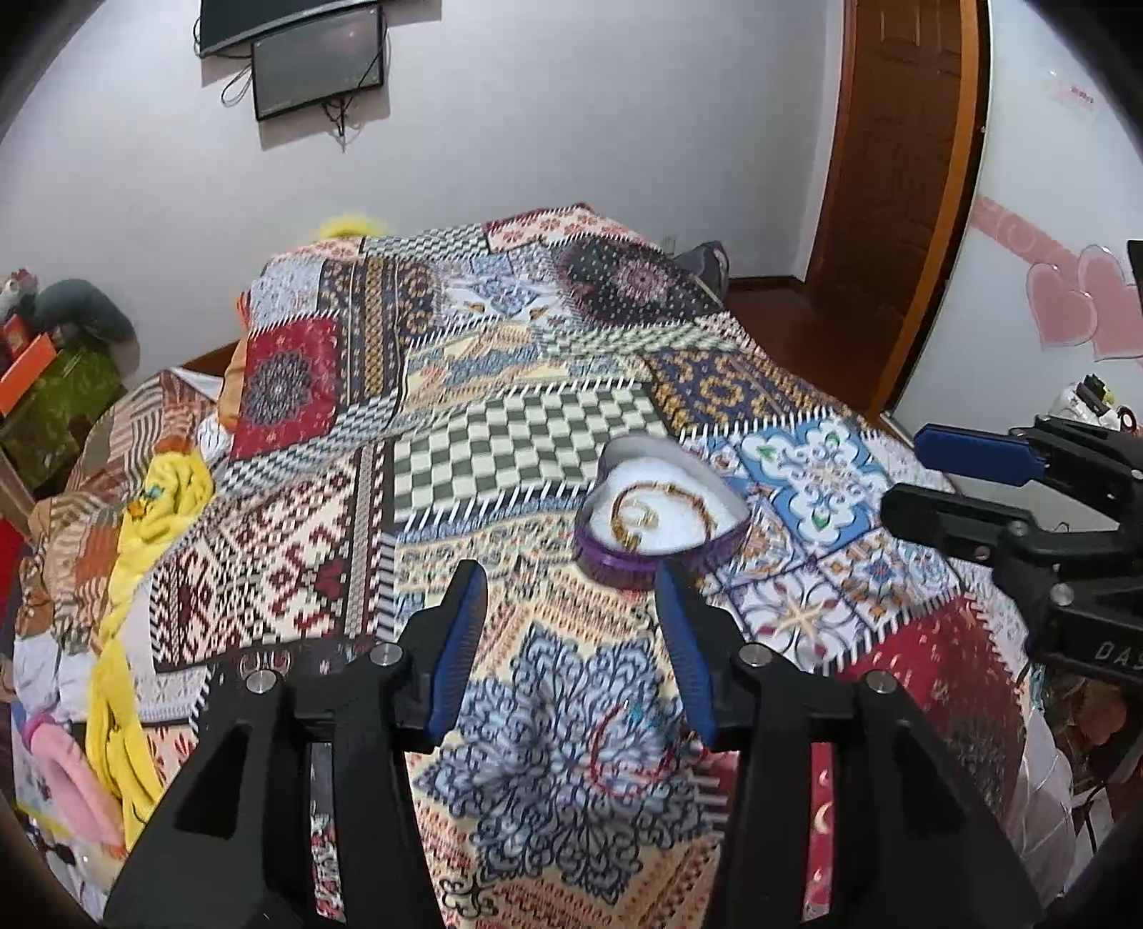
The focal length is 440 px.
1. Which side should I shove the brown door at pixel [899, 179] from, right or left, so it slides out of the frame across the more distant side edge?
right
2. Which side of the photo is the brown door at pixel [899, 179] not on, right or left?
left
